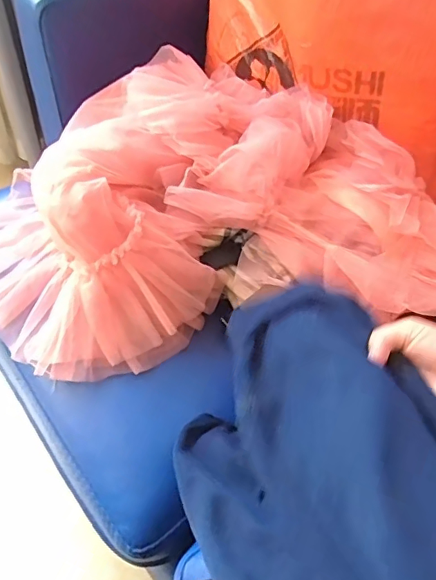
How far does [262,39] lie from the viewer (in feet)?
2.020

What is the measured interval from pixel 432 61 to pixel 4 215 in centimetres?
53.3

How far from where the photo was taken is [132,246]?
47.2 cm

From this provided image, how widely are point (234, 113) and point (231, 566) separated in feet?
1.450

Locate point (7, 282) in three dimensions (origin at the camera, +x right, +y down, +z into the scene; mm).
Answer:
(-225, -8, 540)

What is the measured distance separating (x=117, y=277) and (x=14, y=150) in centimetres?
101.7

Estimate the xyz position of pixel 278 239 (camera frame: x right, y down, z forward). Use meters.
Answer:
(0.064, -0.052, 0.511)

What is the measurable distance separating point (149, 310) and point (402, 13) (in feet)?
1.288

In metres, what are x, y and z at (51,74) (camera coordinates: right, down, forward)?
(-0.233, -0.301, 0.684)

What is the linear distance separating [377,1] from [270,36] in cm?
16.5

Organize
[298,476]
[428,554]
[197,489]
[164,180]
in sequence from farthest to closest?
[164,180] > [197,489] > [298,476] > [428,554]

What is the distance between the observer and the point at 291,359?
39.8 centimetres

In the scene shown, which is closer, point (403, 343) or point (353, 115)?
point (403, 343)

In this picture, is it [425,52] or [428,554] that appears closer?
[428,554]

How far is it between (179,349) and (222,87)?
1.117ft

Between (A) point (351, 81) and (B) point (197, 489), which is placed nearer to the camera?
(B) point (197, 489)

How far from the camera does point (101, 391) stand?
48.4 centimetres

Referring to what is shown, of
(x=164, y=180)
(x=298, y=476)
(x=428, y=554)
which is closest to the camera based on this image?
(x=428, y=554)

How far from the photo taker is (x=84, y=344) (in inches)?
19.21

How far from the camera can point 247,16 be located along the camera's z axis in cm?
63.7

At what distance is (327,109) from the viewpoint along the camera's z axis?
0.526 metres

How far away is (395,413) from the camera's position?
345 mm

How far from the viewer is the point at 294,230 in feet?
1.657
